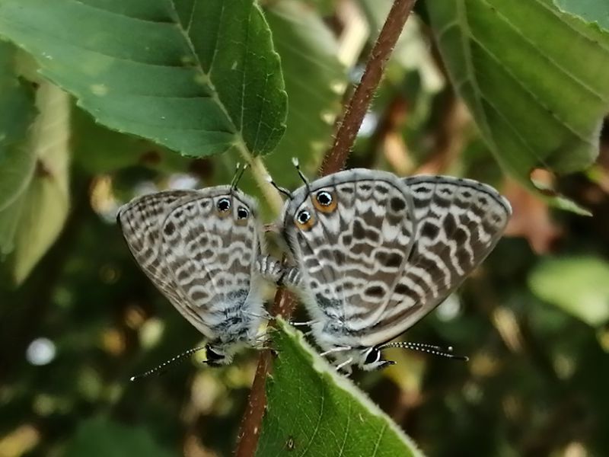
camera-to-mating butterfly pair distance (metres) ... 0.082
